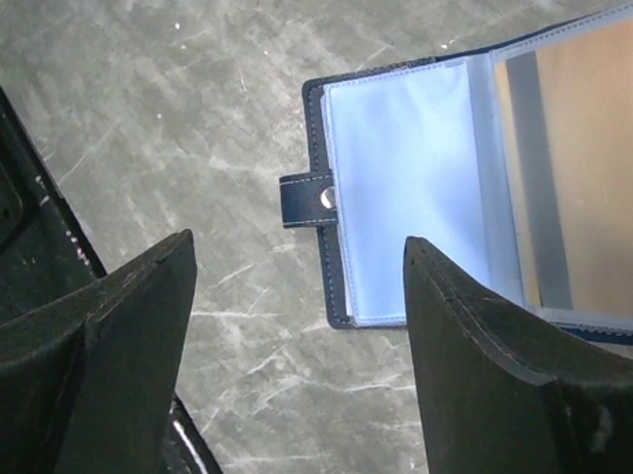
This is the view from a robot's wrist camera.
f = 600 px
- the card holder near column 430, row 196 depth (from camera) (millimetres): 220
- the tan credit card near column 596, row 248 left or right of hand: right
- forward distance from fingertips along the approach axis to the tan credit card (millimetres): 20
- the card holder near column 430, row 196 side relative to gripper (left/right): right
